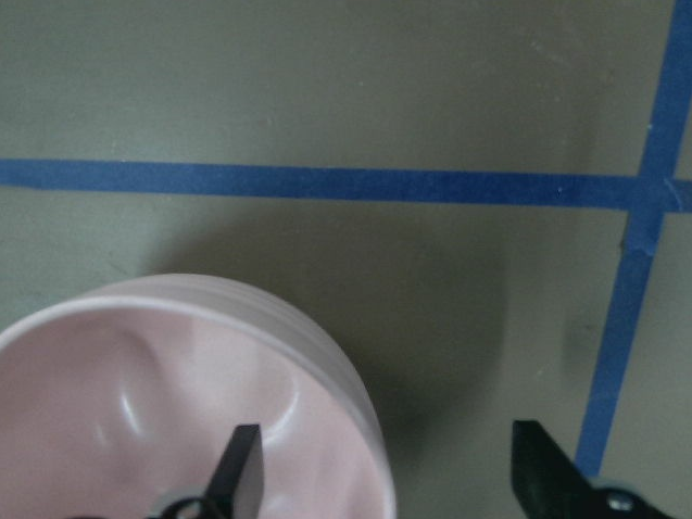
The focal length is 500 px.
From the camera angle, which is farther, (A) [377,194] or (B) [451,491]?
(B) [451,491]

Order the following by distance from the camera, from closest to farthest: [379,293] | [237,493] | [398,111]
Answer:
[237,493]
[398,111]
[379,293]

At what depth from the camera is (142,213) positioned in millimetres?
164

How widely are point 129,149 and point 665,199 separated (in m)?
0.162

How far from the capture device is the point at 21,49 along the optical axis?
149 millimetres

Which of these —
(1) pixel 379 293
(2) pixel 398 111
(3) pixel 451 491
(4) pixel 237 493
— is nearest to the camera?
(4) pixel 237 493

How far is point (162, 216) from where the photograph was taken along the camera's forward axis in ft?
0.536

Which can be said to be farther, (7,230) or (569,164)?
(7,230)

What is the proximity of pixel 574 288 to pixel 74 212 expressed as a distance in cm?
16.4

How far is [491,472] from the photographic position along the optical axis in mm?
189

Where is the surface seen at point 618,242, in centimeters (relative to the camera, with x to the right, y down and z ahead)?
(8.3, -0.5, 15.3)

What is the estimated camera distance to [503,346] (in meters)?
0.169

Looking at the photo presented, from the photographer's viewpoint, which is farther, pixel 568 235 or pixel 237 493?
pixel 568 235

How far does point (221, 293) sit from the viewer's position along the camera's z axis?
0.126 meters

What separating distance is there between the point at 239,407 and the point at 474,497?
0.318 feet

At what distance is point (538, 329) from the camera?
6.52 inches

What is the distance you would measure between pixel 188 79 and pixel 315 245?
6.2cm

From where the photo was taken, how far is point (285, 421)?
180 millimetres

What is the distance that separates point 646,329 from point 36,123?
0.669ft

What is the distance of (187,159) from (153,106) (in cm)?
1.8

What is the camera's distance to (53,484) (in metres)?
0.159

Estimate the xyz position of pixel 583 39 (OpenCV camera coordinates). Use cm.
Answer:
(6.3, -5.9, 13.4)

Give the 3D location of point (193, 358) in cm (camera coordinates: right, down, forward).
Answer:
(-5.3, 3.5, 17.7)
